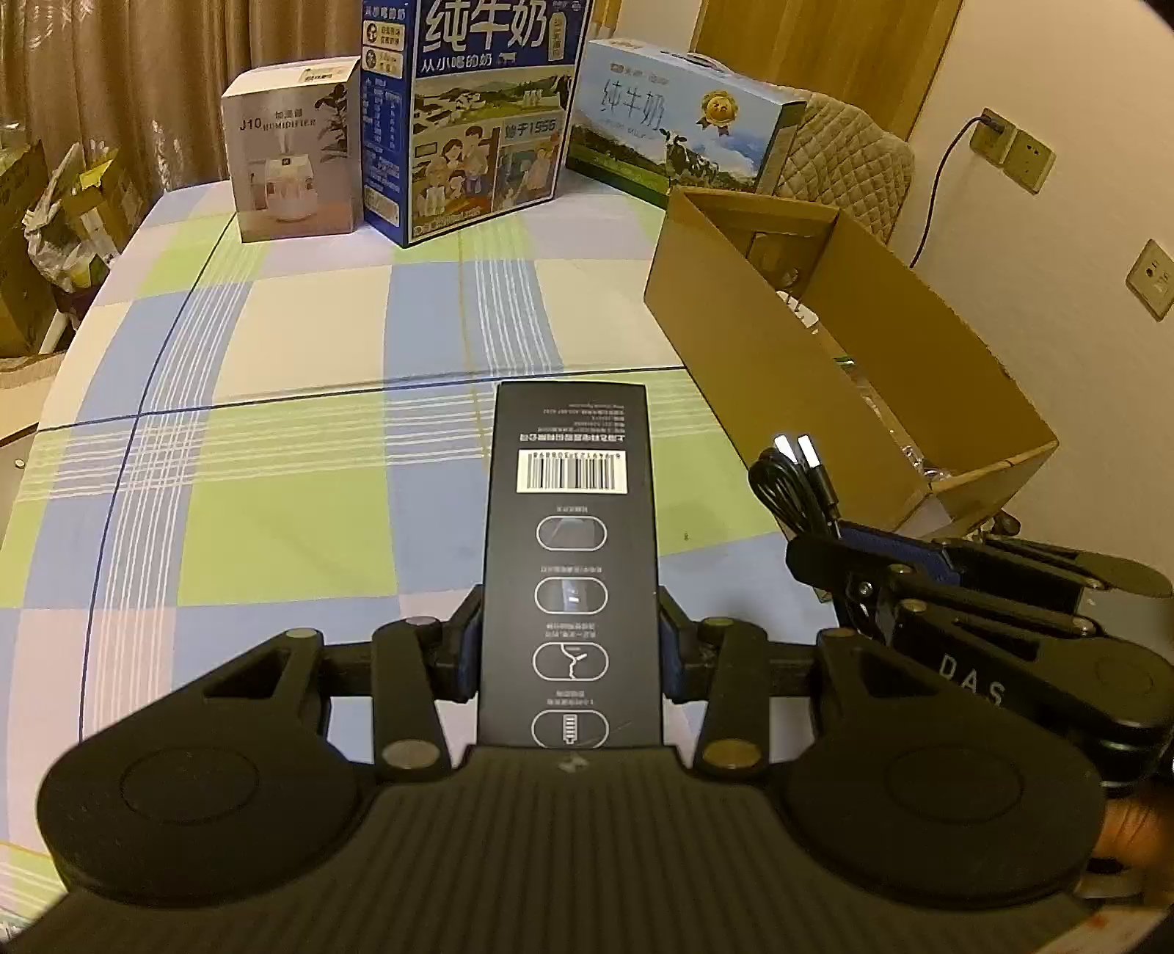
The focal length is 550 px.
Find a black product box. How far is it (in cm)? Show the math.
Location: (569, 637)
Edges: (486, 565), (656, 565)
Span in pixels = 656 - 486 = 170 px
Real span ~ 4.0 cm
Distance = focal length * real span / span in pixels = 550 * 4.0 / 170 = 12.9 cm
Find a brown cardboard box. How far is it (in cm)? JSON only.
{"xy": [731, 249], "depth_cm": 36.5}
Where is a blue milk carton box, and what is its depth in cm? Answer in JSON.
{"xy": [467, 91], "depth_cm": 42.6}
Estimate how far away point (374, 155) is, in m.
0.464
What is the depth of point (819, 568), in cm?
18.2
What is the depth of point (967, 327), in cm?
37.6
